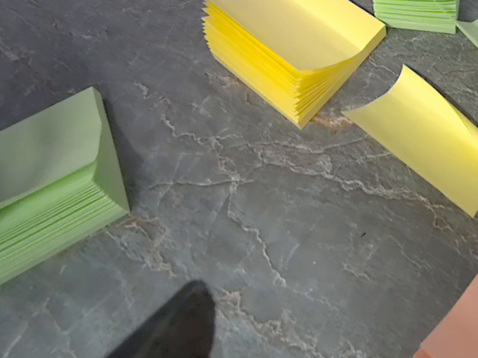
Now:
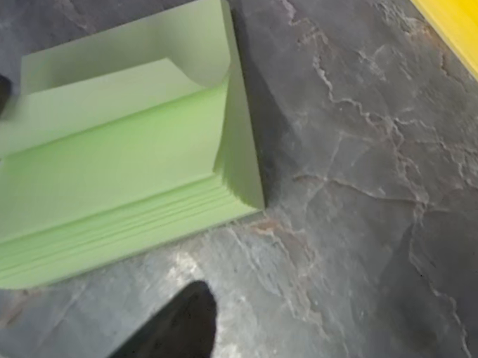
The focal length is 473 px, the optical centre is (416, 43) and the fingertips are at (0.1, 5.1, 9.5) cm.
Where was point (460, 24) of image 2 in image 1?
[251, 72]
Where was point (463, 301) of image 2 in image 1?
[263, 229]
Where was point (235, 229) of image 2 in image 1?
[109, 230]
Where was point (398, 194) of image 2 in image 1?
[220, 179]
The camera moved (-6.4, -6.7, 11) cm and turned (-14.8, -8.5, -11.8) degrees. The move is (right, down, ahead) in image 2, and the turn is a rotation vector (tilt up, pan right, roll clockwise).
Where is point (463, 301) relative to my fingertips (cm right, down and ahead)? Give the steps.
Same point in image 1: (263, 229)
Lens distortion: small
Corrected for the turn = (263, 229) rotated by (14.8, 8.5, 11.8) degrees = (324, 70)
Shift in y = 70 - 301 = -231 px
Pixels from centre = 70 - 43 = 27 px
Depth = (focal length * move down - pixels from centre * move ahead) / shift = (473 * (-6.7) - 27 * 11) / (-231) = (-3169.1 - 297) / (-231) = -3466.1 / (-231) = 15.0 cm
Right of the camera: about 1.5 cm
Down from the camera: about 7.6 cm
From the fingertips = (right, down, depth) - fingertips = (1.5, 7.6, 15.0) - (0.1, 5.1, 9.5) = (1.4, 2.5, 5.5) cm
Would closing now pinch that exact spot? no
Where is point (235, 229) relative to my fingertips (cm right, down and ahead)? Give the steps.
Same point in image 1: (109, 230)
Lens distortion: small
Corrected for the turn = (109, 230) rotated by (14.8, 8.5, 11.8) degrees = (196, 40)
Shift in y = 40 - 229 = -189 px
Pixels from centre = 40 - 43 = -3 px
Depth = (focal length * move down - pixels from centre * move ahead) / shift = (473 * (-6.7) - (-3) * 11) / (-189) = (-3169.1 - (-33)) / (-189) = -3136.1 / (-189) = 16.6 cm
Right of the camera: about -6.4 cm
Down from the camera: about 6.1 cm
From the fingertips = (right, down, depth) - fingertips = (-6.4, 6.1, 16.6) - (0.1, 5.1, 9.5) = (-6.5, 1.0, 7.1) cm
Would closing now pinch that exact spot? no
